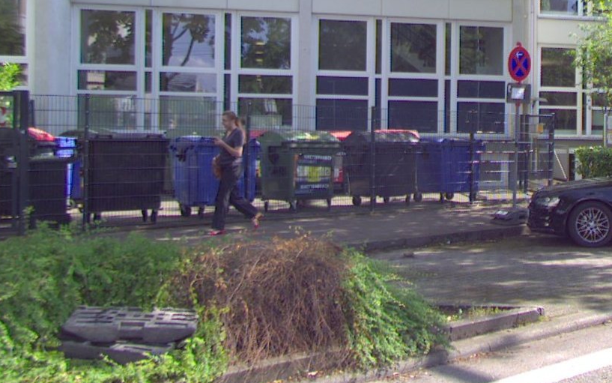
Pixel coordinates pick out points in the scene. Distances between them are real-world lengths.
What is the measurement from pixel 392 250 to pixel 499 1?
10.2 meters

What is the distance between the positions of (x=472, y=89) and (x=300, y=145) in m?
7.03

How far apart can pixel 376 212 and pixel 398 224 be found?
144cm

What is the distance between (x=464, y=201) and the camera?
15.1 m

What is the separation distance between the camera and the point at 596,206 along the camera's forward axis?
396 inches

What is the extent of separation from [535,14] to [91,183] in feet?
51.9

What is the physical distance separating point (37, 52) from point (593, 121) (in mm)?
16079

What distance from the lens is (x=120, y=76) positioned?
18.3 m

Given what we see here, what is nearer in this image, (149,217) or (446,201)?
(149,217)

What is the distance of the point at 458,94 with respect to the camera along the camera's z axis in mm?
18474

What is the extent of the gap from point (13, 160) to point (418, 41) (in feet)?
48.0

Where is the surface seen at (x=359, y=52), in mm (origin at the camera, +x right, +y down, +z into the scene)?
(1674, -4095, 22614)

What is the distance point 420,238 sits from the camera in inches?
437

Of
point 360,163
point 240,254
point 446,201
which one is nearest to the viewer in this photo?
point 240,254

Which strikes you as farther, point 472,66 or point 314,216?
point 472,66

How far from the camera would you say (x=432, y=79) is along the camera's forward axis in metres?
18.4

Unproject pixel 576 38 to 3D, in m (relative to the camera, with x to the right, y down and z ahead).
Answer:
(8.56, -4.63, 22.39)

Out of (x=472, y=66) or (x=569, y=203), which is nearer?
(x=569, y=203)

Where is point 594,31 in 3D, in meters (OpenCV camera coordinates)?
(9.18, -4.88, 22.40)

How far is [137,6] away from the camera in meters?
17.8

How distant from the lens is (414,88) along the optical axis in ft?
60.5

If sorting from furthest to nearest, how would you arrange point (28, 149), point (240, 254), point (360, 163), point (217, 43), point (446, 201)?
point (217, 43) → point (446, 201) → point (360, 163) → point (28, 149) → point (240, 254)

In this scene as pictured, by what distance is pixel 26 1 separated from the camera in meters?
16.0
